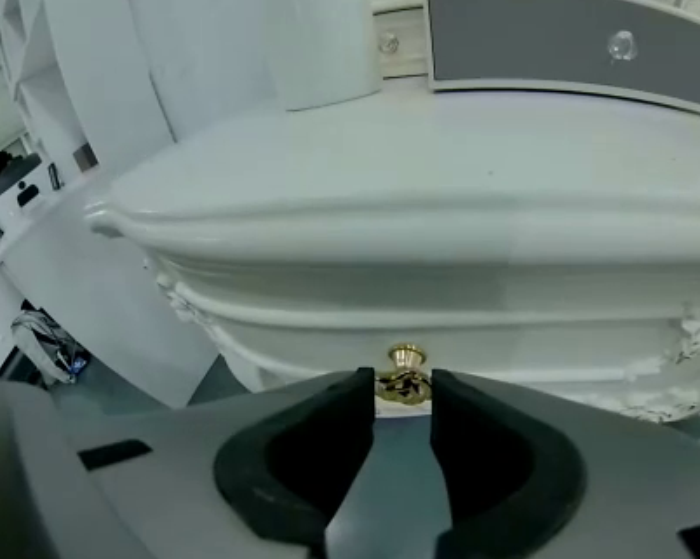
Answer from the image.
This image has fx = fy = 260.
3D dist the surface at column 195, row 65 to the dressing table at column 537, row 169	80.5 cm
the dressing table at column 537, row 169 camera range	5.4 cm
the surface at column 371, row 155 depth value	9.2 cm
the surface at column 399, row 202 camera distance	5.9 cm
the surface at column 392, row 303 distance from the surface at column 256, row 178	7.1 cm
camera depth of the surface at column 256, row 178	9.2 cm
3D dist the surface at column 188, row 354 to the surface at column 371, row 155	100.3 cm
